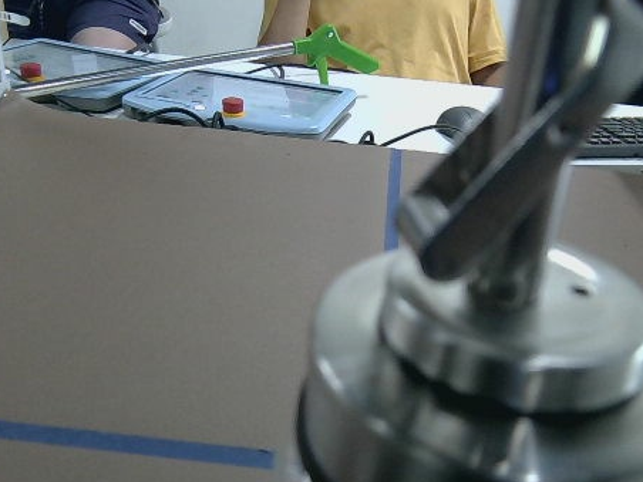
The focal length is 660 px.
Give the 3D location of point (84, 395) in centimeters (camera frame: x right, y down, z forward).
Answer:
(-10.8, 7.1, 30.4)

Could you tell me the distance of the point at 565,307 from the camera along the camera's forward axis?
0.364ft

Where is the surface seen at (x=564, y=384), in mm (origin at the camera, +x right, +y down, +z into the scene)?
(38, 22, 100)

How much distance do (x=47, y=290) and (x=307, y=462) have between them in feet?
0.97

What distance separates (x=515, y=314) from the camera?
0.11 m

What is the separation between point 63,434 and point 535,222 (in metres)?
0.24

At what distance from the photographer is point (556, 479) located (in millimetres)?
96

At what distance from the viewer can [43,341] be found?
1.106ft

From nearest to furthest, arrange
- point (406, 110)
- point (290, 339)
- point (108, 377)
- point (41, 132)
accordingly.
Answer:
point (108, 377) → point (290, 339) → point (41, 132) → point (406, 110)

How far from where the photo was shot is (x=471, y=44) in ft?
4.69

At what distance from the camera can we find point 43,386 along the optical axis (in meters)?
0.31

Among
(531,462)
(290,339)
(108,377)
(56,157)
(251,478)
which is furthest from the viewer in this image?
(56,157)

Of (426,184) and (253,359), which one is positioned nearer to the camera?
(426,184)

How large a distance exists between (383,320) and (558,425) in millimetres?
35

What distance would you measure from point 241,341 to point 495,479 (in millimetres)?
259

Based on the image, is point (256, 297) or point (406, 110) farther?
point (406, 110)

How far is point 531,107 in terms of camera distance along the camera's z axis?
101 millimetres

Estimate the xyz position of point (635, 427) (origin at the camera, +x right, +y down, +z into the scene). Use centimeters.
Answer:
(5.0, 3.0, 10.2)

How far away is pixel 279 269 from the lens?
1.359 ft

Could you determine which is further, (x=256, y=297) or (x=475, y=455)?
(x=256, y=297)

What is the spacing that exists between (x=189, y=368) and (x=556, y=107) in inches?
10.31

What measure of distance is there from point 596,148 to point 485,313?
913 mm

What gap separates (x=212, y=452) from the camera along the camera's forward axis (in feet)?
0.91
